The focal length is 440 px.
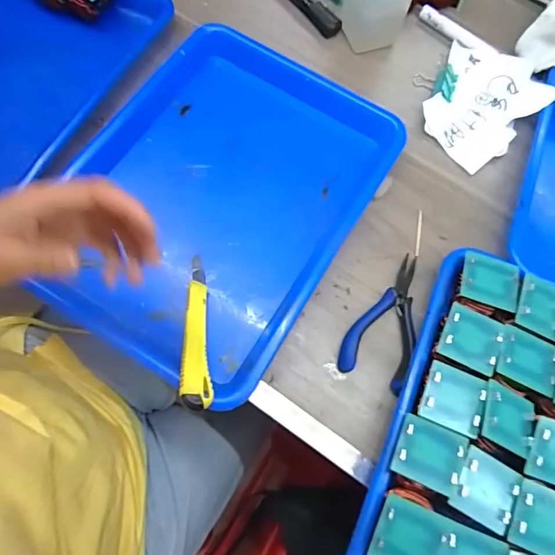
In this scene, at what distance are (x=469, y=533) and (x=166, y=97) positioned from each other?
1.568ft

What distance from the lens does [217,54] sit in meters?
0.478

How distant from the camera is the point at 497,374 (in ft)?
1.132

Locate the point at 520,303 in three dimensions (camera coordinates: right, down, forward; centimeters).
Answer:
(19.9, 2.2, 35.7)

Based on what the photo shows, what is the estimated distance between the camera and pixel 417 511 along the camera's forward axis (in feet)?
0.995

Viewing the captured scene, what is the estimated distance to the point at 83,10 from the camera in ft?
1.602

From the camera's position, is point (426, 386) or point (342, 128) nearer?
point (426, 386)

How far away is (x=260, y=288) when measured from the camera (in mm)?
411

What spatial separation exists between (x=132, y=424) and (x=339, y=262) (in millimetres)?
265

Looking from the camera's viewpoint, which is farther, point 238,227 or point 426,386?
point 238,227

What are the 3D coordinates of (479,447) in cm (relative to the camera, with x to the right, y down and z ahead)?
(14.9, 12.5, 32.1)

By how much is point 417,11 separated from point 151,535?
0.652 metres

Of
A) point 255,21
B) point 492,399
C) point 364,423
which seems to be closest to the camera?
point 492,399

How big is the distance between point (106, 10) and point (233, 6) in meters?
0.145

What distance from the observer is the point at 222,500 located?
0.514 metres

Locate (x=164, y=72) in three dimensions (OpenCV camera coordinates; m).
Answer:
(-0.121, -0.220, 0.466)

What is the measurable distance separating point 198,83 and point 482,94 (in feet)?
1.040

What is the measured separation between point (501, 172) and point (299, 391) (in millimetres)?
315

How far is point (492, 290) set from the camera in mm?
366

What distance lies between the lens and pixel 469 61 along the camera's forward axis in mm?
505

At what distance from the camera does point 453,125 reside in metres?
0.477

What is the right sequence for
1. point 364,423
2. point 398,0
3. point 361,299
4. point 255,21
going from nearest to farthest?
point 364,423 → point 361,299 → point 398,0 → point 255,21

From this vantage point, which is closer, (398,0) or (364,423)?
(364,423)
